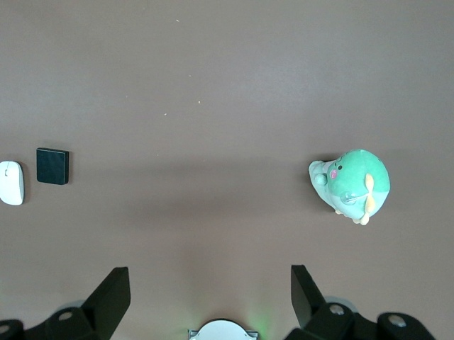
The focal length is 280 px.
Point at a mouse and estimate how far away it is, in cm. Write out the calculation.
Pixel: (10, 183)
Edges: (12, 161), (12, 205)
Size in pixels = 205 − 161 = 44 px
Real size ≈ 11.4 cm
Distance from the camera = focal length × real size ÷ size in pixels = 280 × 11.4 ÷ 44 = 72.5 cm
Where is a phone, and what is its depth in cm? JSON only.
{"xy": [53, 166], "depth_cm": 65.7}
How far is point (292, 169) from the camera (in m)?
0.63
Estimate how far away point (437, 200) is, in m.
0.62
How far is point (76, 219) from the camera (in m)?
0.70
